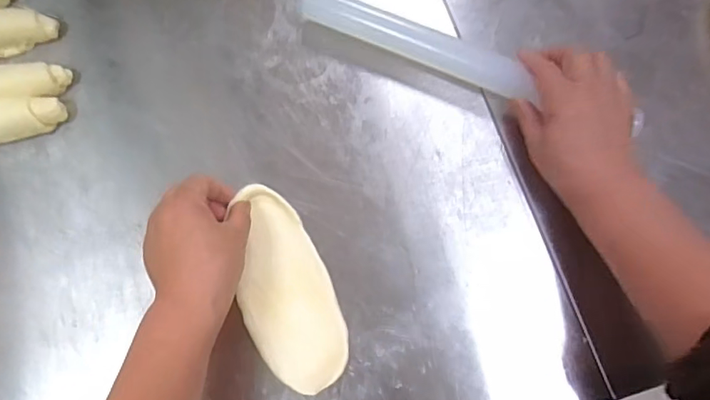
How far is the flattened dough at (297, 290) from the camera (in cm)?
41.7
